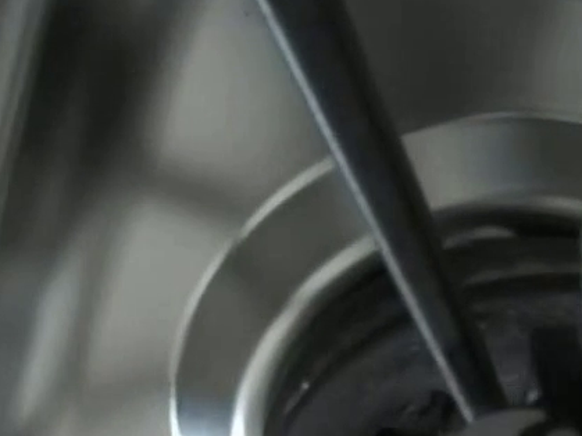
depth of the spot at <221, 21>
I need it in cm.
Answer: Maybe 20.5 centimeters.
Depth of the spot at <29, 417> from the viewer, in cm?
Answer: It's 23.7 centimeters away.
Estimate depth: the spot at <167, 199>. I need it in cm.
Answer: Roughly 22.3 centimeters.
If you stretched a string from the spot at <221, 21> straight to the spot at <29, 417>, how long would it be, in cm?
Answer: Best guess: 10.0 centimeters.
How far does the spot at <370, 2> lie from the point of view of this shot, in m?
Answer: It's about 0.206 meters away.
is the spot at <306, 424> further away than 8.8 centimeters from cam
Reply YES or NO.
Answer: YES
